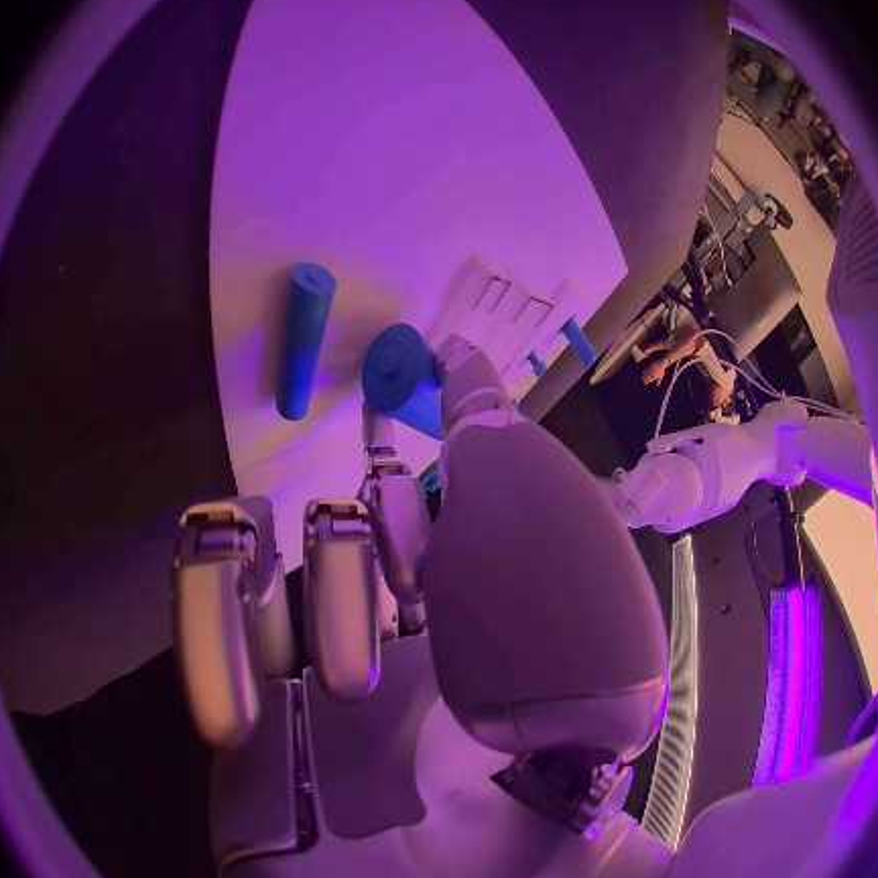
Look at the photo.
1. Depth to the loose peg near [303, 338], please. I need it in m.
around 0.08 metres
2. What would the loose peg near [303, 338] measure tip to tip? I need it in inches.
around 2 inches
